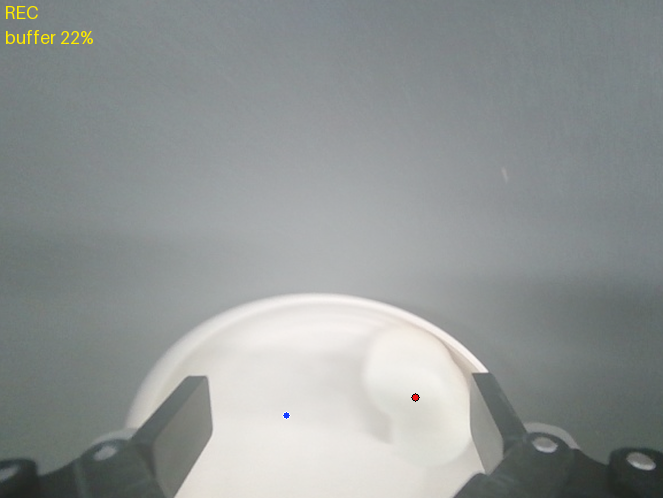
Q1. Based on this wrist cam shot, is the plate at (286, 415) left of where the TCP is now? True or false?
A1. True

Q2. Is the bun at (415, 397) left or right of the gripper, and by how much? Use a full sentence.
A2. The arm's lateral step to align the jaws with the bun at (415, 397) is 1.2 in right.

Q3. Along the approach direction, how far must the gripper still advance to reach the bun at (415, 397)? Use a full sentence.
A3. Moving straight along its axis, the tool tip reaches the level of the bun at (415, 397) after 1.6 in.

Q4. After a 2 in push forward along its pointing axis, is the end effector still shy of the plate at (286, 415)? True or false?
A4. True

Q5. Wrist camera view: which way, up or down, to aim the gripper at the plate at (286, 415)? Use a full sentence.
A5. In the gripper's camera frame, the direction toward the plate at (286, 415) is down.

